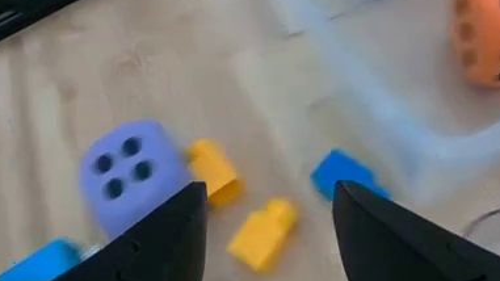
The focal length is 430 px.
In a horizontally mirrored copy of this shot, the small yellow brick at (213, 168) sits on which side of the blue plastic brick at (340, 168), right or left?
right
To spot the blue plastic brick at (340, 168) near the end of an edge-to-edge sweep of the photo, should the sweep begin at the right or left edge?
left
